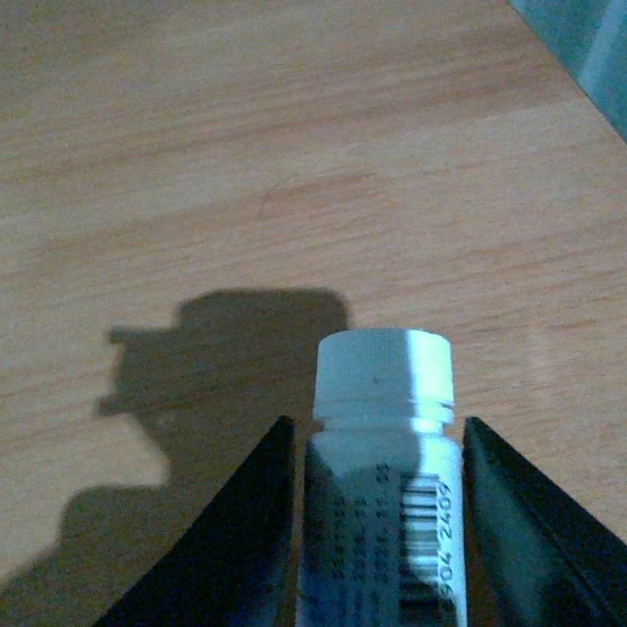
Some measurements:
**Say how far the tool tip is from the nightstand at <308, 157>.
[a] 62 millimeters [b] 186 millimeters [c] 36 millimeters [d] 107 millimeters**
d

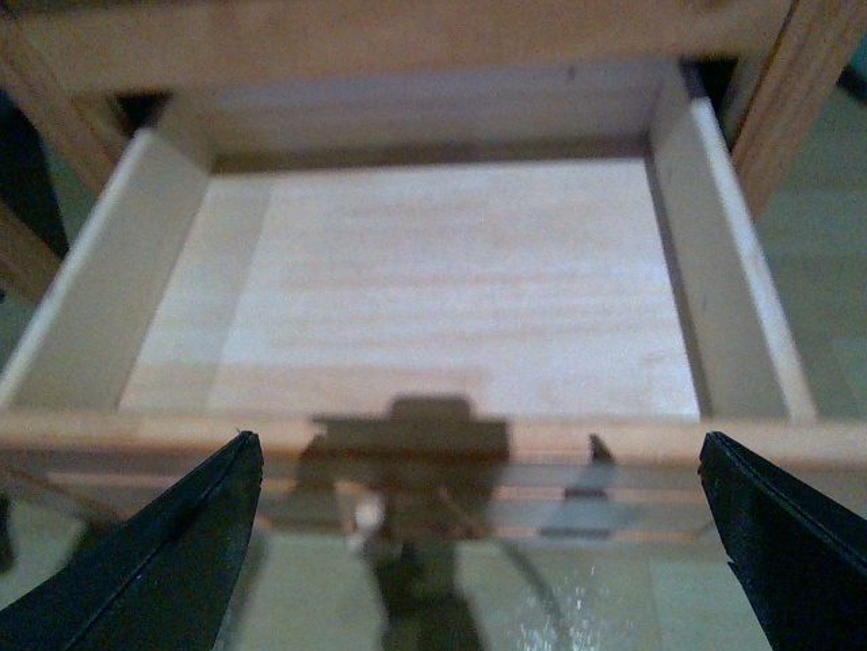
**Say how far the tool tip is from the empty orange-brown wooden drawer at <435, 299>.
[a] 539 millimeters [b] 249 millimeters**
b

